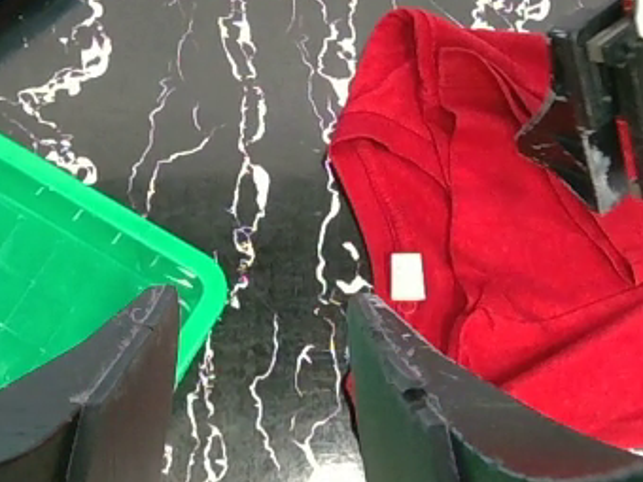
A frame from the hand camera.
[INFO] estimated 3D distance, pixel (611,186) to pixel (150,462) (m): 0.30
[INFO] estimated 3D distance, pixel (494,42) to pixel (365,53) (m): 0.08
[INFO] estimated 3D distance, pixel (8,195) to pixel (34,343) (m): 0.08
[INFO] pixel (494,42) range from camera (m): 0.47
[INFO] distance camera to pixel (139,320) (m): 0.12
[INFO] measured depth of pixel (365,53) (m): 0.45
